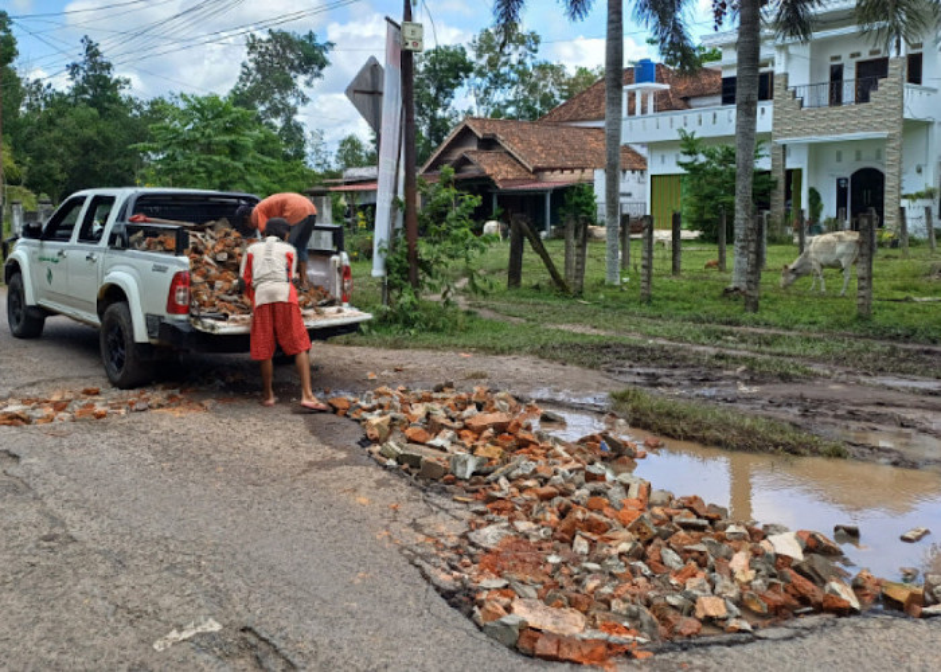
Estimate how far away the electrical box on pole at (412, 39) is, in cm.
1164.8
